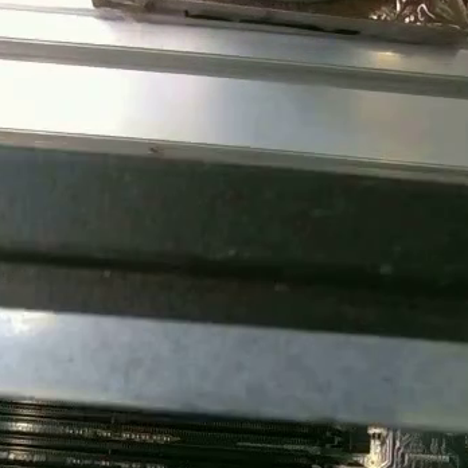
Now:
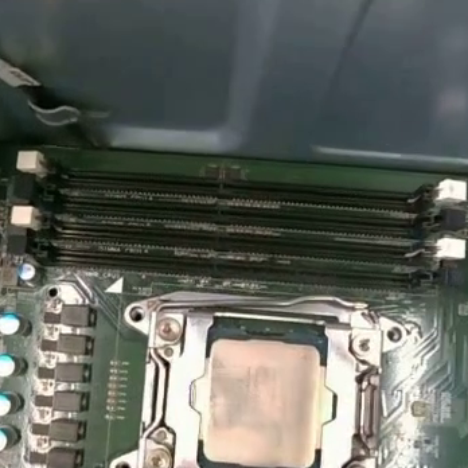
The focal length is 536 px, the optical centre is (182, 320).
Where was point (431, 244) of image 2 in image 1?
[335, 463]
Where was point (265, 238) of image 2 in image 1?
[162, 448]
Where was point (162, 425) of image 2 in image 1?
out of view
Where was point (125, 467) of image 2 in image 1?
out of view
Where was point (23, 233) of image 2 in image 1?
out of view
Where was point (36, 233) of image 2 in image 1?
out of view
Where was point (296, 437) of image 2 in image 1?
out of view
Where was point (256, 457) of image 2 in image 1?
out of view
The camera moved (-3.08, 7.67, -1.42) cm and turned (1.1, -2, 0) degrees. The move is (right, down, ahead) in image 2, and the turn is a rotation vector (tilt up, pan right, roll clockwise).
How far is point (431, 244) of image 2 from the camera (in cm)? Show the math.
Same point in image 1: (335, 463)
Lens distortion: small
With the camera's turn undone = (335, 463) rotated by (-1.1, 2, 0) degrees = (356, 476)
Parallax in y = 476 - 244 = 232 px
Pixels from centre = 476 - 320 = 156 px
Depth = (focal length × move down - pixels from centre × move ahead) / parallax = (536 × 7.67 - 156 × (-1.42)) / 232 = (4111.12 - (-221.52)) / 232 = 4332.64 / 232 = 18.7 cm
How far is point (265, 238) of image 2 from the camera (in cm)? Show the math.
Same point in image 1: (162, 448)
Lens distortion: small
With the camera's turn undone = (162, 448) rotated by (-1.1, 2, 0) degrees = (181, 459)
Parallax in y = 459 - 238 = 221 px
Pixels from centre = 459 - 320 = 139 px
Depth = (focal length × move down - pixels from centre × move ahead) / parallax = (536 × 7.67 - 139 × (-1.42)) / 221 = (4111.12 - (-197.38)) / 221 = 4308.5 / 221 = 19.5 cm
